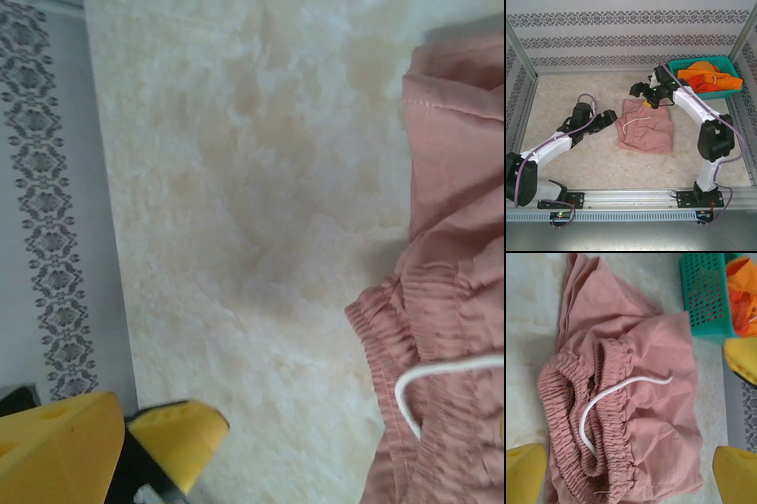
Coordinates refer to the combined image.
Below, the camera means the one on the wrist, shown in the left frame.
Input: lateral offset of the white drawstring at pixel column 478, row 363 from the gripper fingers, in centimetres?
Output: right by 7.9 centimetres
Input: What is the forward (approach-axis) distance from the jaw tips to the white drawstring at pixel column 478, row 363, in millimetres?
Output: 84 millimetres
